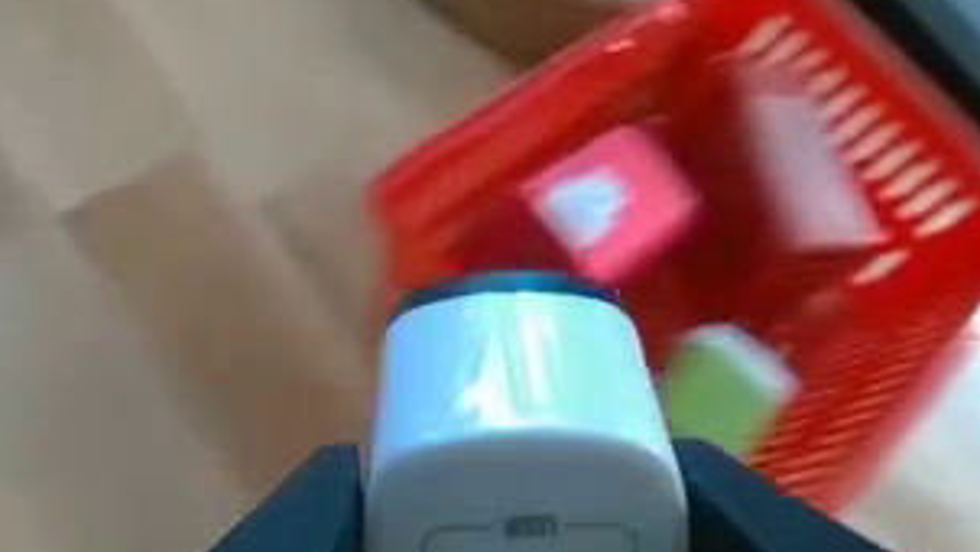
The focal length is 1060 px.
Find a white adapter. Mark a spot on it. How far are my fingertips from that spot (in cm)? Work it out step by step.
Where the fingertips would meet: pixel (535, 481), depth ≈ 10.9 cm
White adapter: pixel (524, 488), depth ≈ 9.0 cm
Forward = object depth - fingertip depth = 9.0 - 10.9 = -1.9 cm
Right of the fingertips ≈ -0.3 cm
Down from the fingertips ≈ -0.3 cm
Straight-line distance = √(forward² + right² + down²) = √((-1.9)² + (-0.3)² + (-0.3)²) = 1.9 cm
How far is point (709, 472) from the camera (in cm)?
9.6
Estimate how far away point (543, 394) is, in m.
0.094
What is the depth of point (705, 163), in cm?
27.8
